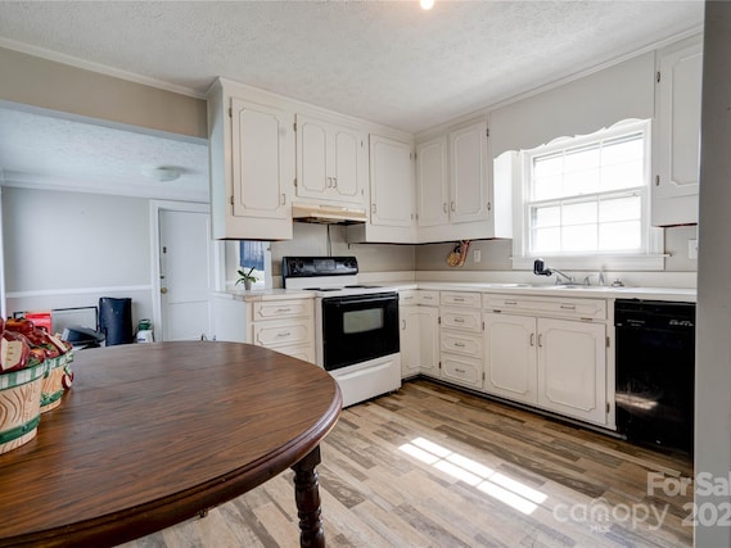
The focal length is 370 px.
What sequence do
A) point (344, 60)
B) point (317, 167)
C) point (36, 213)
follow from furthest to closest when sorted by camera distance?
point (36, 213)
point (317, 167)
point (344, 60)

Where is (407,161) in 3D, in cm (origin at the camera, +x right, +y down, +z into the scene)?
(43, -114, 375)

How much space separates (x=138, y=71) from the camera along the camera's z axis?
8.02ft

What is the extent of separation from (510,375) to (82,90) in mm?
3426

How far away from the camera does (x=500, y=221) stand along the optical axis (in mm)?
3157

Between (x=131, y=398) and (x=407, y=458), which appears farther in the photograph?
(x=407, y=458)

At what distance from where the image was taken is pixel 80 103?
7.62ft

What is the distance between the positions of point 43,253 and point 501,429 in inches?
221

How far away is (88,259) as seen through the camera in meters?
5.03

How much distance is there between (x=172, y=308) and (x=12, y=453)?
5.44 meters

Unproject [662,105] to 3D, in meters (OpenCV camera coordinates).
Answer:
(1.78, -1.01, 2.21)

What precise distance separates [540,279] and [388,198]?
153 centimetres

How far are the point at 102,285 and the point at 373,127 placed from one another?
429cm

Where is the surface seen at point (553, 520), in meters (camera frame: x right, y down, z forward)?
(0.79, 1.04, 1.57)

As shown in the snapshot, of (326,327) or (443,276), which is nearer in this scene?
(326,327)

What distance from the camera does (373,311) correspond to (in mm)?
3027

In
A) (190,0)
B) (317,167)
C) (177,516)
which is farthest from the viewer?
(317,167)

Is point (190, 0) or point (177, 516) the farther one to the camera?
point (190, 0)

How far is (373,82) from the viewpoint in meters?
2.69

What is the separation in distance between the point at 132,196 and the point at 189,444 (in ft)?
18.9

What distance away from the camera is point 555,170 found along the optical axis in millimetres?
3095

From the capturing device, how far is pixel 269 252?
320 centimetres

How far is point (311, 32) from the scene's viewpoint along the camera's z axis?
6.88 ft
